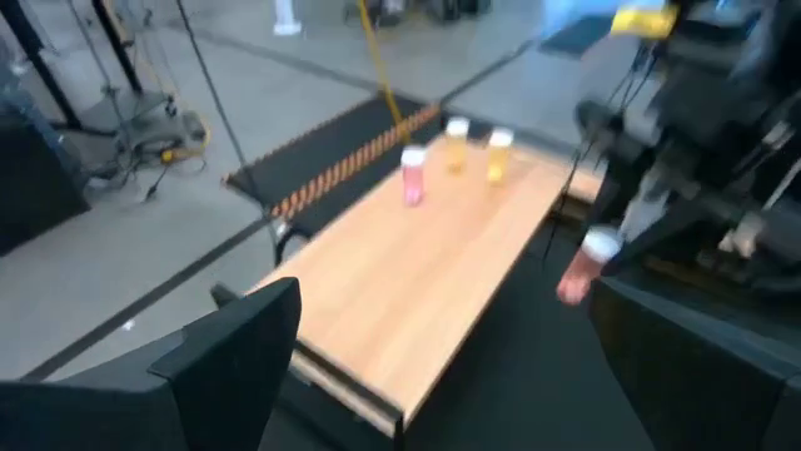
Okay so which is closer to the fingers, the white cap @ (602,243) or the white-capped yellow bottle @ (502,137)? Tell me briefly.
The white cap — that one's closer.

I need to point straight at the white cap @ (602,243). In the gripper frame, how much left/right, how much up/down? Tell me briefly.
You'd move 13.6 cm right and 5.6 cm down.

